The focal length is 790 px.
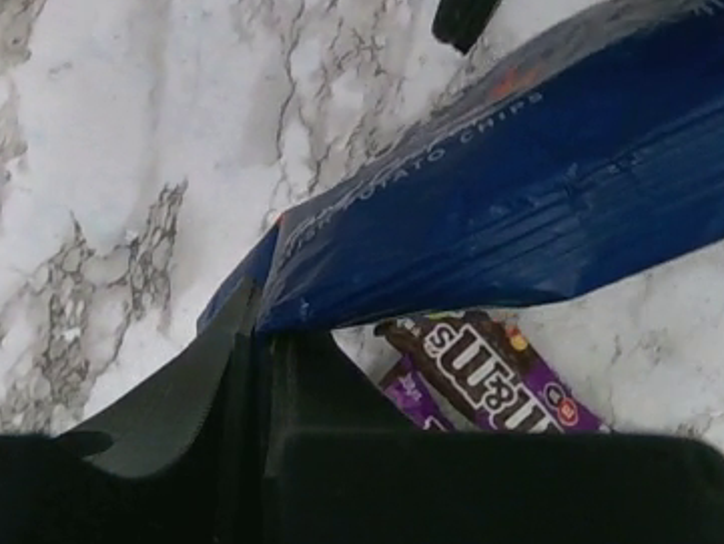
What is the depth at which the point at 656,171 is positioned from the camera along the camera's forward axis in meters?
0.094

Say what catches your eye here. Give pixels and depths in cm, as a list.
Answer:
- big blue cookie bag (624, 159): 9.5 cm

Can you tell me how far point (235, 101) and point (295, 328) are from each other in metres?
0.281

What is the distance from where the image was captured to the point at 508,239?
9.9cm

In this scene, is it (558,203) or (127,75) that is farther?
(127,75)

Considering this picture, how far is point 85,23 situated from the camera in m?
0.367

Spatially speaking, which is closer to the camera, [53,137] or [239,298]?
[239,298]

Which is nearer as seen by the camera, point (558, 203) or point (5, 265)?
point (558, 203)

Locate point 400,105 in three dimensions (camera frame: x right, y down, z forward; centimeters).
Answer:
(1.8, -7.9, 37.1)

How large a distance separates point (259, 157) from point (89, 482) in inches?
13.46

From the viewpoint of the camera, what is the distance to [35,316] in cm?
37.5

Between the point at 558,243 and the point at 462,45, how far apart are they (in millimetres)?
52

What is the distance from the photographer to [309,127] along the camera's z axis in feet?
1.219

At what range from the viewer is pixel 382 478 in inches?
1.30

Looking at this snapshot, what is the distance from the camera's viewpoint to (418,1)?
36.9 centimetres

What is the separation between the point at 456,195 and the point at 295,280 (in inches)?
0.99

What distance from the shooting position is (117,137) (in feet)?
1.216

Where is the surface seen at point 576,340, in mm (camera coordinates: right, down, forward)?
(100, 31, 378)
